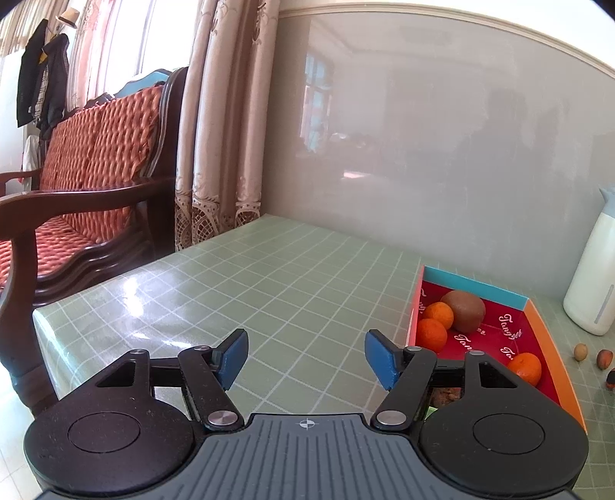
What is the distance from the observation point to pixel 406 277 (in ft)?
1.48

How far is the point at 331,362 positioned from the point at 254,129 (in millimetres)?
541

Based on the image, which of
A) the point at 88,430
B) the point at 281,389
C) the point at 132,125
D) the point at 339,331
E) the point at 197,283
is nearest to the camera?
the point at 88,430

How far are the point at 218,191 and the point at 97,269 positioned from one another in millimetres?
363

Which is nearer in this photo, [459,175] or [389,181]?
[459,175]

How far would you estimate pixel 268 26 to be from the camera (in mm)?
484

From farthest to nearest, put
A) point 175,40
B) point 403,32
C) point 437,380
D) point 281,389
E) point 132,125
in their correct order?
point 175,40, point 132,125, point 403,32, point 281,389, point 437,380

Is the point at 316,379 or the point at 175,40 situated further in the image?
the point at 175,40

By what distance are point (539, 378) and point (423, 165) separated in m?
0.45

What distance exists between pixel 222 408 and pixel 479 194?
0.59 meters

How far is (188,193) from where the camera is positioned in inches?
24.28

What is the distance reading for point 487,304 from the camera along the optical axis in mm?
332

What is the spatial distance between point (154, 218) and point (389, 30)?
2.399 feet

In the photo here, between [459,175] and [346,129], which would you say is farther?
[346,129]

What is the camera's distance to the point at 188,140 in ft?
1.86

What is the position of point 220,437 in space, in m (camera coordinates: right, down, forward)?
(-0.019, 0.037, 0.053)

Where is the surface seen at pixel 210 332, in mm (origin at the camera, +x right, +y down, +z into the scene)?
(-97, 67, 273)

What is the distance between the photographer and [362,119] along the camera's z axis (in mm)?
550

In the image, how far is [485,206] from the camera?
488 mm

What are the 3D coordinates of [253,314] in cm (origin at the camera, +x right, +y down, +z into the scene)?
(-5.9, 5.4, 31.3)

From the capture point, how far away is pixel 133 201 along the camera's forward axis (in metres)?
0.58

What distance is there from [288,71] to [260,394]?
26.89 inches

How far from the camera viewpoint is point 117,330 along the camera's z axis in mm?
245
